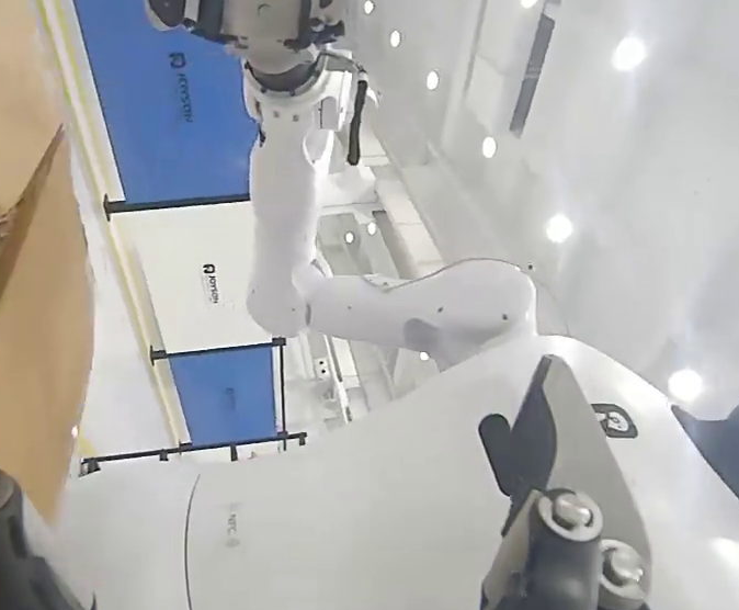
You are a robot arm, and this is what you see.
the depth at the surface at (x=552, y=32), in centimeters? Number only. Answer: 614.9
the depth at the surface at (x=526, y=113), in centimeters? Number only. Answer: 667.8
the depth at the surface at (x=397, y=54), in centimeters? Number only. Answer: 774.4
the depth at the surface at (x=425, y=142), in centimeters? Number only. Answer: 776.0
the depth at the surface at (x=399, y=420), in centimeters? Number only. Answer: 46.7
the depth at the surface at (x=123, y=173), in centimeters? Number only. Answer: 306.2
